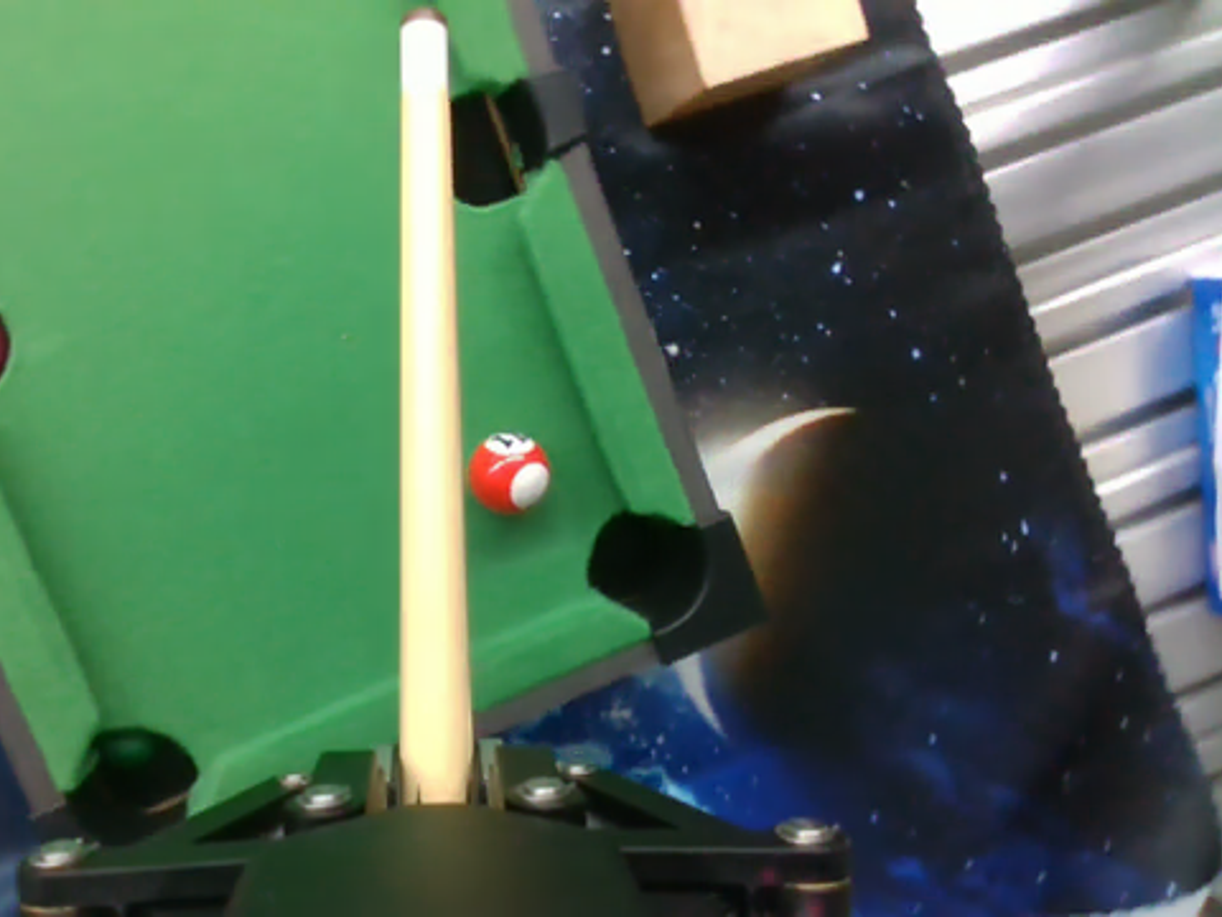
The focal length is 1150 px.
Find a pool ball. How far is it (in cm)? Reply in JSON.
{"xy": [507, 475], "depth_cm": 34.5}
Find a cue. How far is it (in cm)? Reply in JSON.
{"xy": [434, 666], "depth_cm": 16.6}
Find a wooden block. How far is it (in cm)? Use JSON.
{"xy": [711, 49], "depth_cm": 36.8}
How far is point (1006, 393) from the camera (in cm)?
45.3
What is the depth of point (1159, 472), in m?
0.468
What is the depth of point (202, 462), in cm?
35.5
